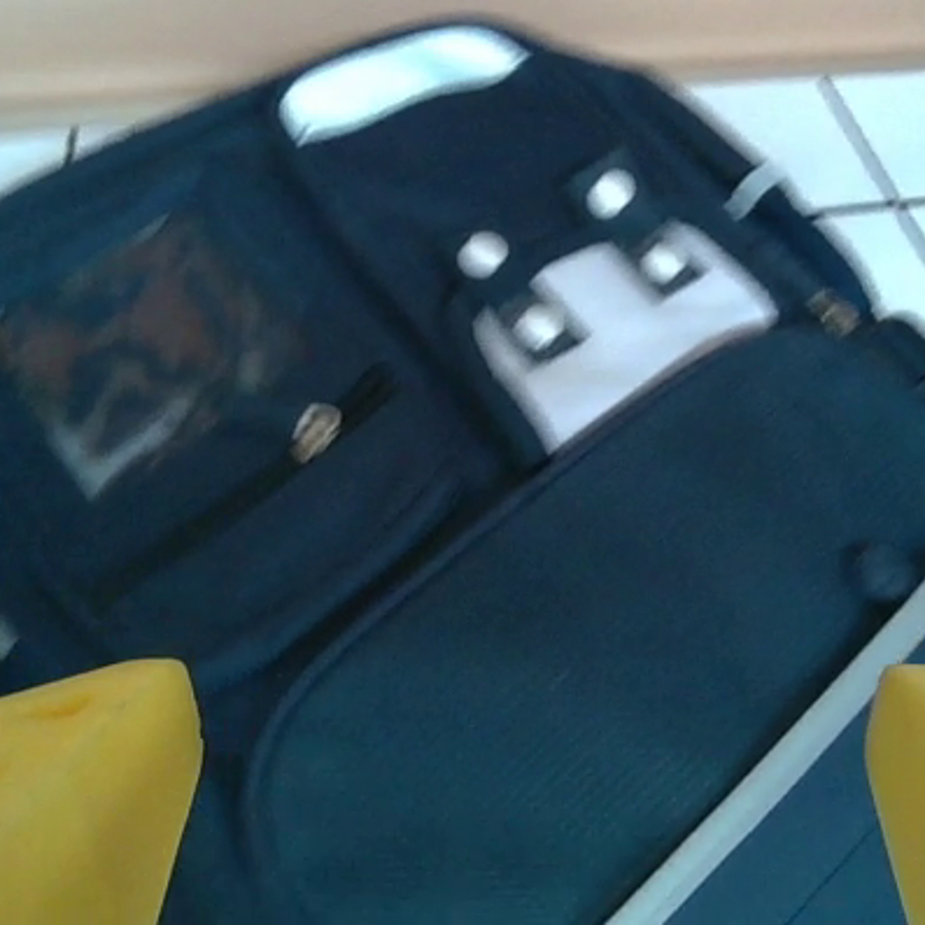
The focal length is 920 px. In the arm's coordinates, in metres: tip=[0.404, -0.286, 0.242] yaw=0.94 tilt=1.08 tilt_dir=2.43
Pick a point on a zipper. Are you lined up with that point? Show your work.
Zipper: at (322, 425)
Spot straight below the gripper: (431, 885)
Gap right in the image ≈ -0.042 m
Gap up in the image ≈ 0.128 m
Image right, in the arm's axes = (cos(yaw), sin(yaw)) = (cos(0.94), sin(0.94)) = (0.590, 0.808)
Image up, in the arm's axes = (-sin(yaw), cos(yaw)) = (-0.808, 0.590)
Move = gap right * image right + gap up * image up = -0.042 * (0.590, 0.808) + 0.128 * (-0.808, 0.590) = (-0.128, 0.042) m
Goal = tip + move = (0.404, -0.286) + (-0.128, 0.042) = (0.276, -0.244) m
Distance to move = sqrt((-0.128)^2 + 0.042^2) = 0.135 m
Lined up (within 0.02 m)? 0.135 >= 0.02, so no
